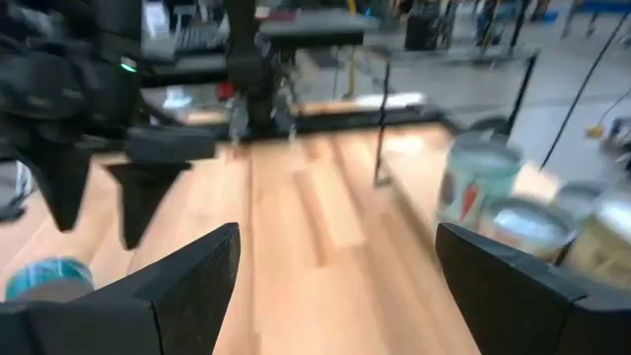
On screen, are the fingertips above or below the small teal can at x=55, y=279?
above
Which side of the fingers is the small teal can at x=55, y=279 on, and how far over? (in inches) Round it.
left 9
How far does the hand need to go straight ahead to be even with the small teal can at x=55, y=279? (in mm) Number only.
125
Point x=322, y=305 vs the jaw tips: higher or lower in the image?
lower
